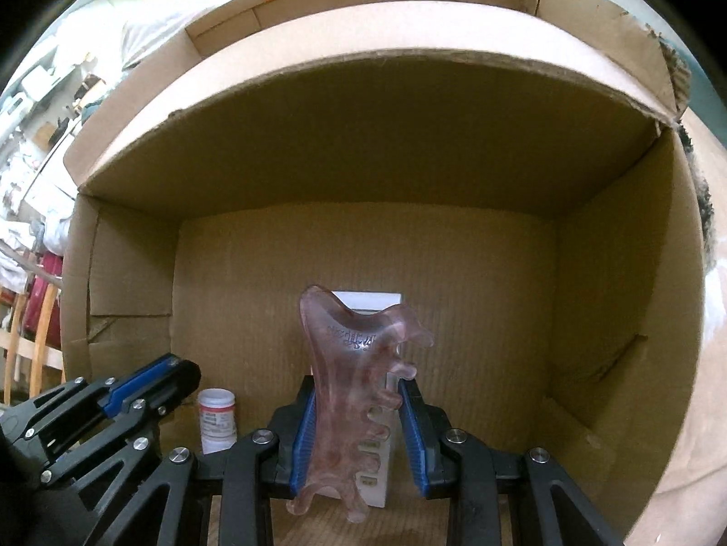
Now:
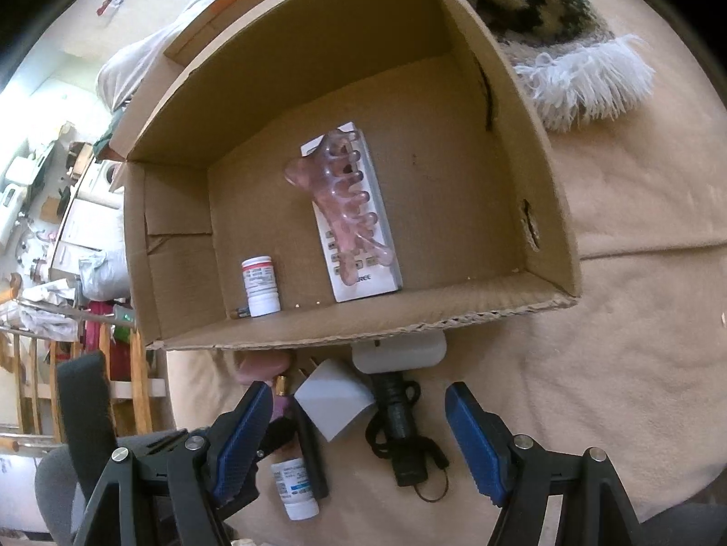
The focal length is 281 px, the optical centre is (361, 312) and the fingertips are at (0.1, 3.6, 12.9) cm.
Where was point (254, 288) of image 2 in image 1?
[205, 431]
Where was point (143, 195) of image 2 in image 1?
[91, 252]
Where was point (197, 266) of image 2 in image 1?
[147, 358]
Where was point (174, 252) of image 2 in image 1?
[120, 341]
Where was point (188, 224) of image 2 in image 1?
[143, 305]
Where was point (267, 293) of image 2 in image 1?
[219, 441]
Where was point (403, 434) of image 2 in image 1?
out of view
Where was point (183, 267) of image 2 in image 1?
[130, 362]
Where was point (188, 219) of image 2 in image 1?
[144, 294]
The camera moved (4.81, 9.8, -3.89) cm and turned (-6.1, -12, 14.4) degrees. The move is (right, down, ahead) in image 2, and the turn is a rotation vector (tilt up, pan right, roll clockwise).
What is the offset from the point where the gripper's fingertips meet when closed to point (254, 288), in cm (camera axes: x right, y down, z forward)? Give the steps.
Match in image 1: (205, 431)
Lens distortion: too large to triangulate
Estimated depth: about 21.4 cm
Right of the camera: about -8.6 cm
Down from the camera: about -2.0 cm
From the fingertips = (right, down, depth) - fingertips = (-8.6, -2.0, 21.4) - (0.1, 3.6, 12.9) = (-8.7, -5.6, 8.5) cm
Between the fingers? no
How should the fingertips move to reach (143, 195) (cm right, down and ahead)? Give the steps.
Match in image 1: (91, 252)
Lens distortion: too large to triangulate
Estimated depth: about 18.6 cm
Right of the camera: about -20.3 cm
Down from the camera: about -10.9 cm
From the fingertips = (right, down, depth) - fingertips = (-20.3, -10.9, 18.6) - (0.1, 3.6, 12.9) = (-20.4, -14.5, 5.7) cm
Between the fingers? no
